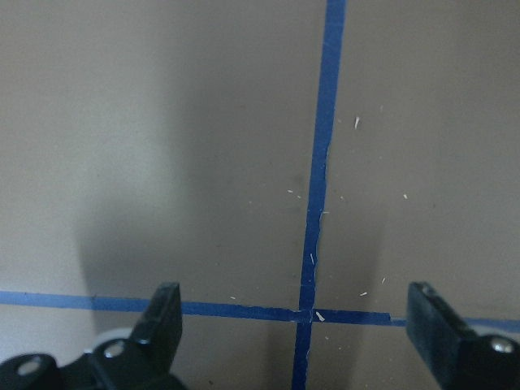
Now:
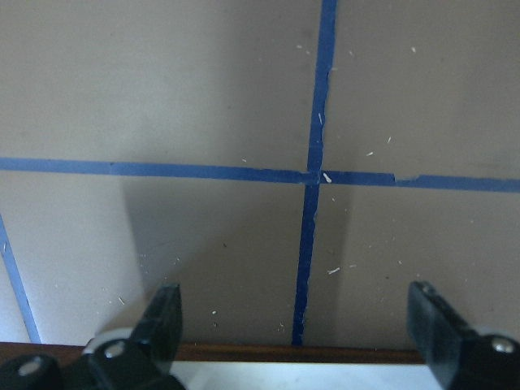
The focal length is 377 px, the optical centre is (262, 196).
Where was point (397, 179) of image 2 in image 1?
[393, 319]
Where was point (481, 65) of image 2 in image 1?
[473, 212]
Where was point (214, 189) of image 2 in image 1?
[200, 326]
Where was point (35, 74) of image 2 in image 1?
[17, 210]
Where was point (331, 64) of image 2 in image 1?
[322, 209]
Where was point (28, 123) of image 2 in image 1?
[5, 257]
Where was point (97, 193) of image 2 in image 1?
[75, 327]
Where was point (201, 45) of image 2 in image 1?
[191, 188]
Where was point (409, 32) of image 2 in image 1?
[399, 182]
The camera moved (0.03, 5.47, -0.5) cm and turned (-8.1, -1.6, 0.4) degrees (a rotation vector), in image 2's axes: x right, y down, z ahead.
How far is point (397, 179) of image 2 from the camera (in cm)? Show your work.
Same point in image 1: (393, 319)
Lens distortion: small
With the camera's turn undone = (393, 319) rotated by (8.1, 1.6, -0.4) degrees = (401, 262)
Shift in y = 262 − 179 = 83 px
Pixels from centre = 262 − 196 = 66 px
Depth = (focal length × move down − pixels from centre × move ahead) / shift = (377 × 5.47 − 66 × (-0.5)) / 83 = (2062.19 − (-33)) / 83 = 2095.19 / 83 = 25.2 cm
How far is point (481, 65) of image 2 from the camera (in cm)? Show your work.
Same point in image 1: (473, 212)
Lens distortion: small
With the camera's turn undone = (473, 212) rotated by (8.1, 1.6, -0.4) degrees = (488, 157)
Shift in y = 157 − 65 = 92 px
Pixels from centre = 157 − 196 = -39 px
Depth = (focal length × move down − pixels from centre × move ahead) / shift = (377 × 5.47 − (-39) × (-0.5)) / 92 = (2062.19 − 19.5) / 92 = 2042.69 / 92 = 22.2 cm
